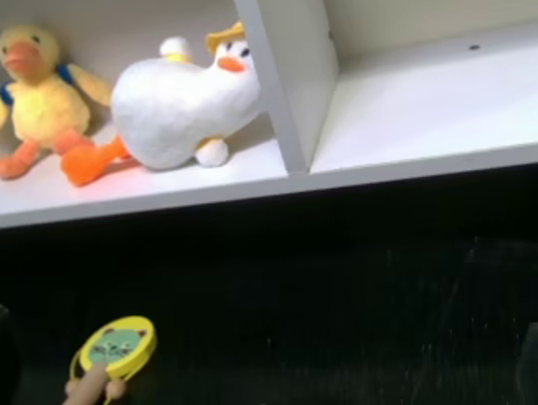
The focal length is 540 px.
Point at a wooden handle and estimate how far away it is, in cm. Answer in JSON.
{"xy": [83, 400], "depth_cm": 31.3}
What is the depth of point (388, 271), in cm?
36.0
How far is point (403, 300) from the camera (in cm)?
33.4
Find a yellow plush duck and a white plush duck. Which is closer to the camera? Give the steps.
Yellow plush duck: pixel (42, 101), depth ≈ 46.0 cm
White plush duck: pixel (182, 103), depth ≈ 35.1 cm
Depths: 35.1 < 46.0
Closer to the camera: white plush duck
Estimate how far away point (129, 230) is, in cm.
50.5
